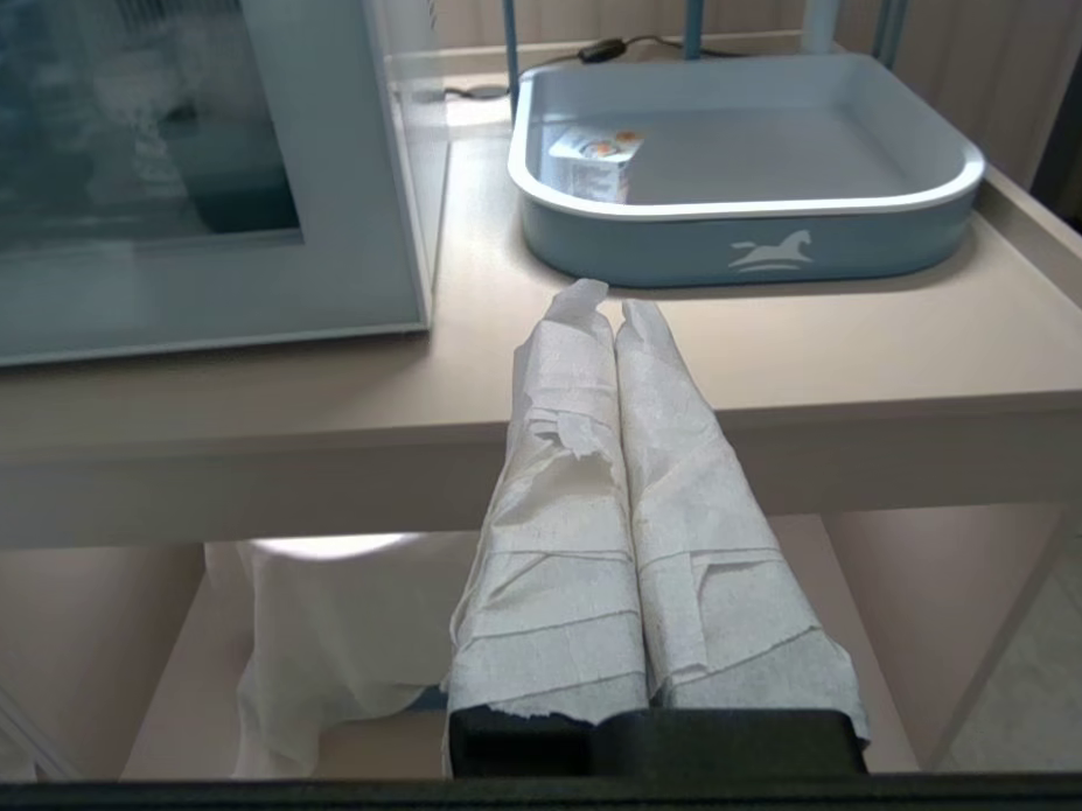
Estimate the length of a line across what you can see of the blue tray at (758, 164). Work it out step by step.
Actual span ~ 34.6 cm
Edges: (510, 177), (982, 154)
Span in the image = sqrt((982 - 510)**2 + (177 - 154)**2) = 473 px
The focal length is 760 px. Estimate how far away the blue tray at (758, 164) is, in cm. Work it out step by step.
Depth = focal length * actual span / span in the image = 760 * 34.6 / 473 = 55.6 cm
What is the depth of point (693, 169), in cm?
69.5
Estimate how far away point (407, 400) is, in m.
0.45
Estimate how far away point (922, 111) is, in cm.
63.3
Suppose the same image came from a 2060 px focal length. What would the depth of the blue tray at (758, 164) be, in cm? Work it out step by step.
Depth = focal length * actual span / span in the image = 2060 * 34.6 / 473 = 150.7 cm
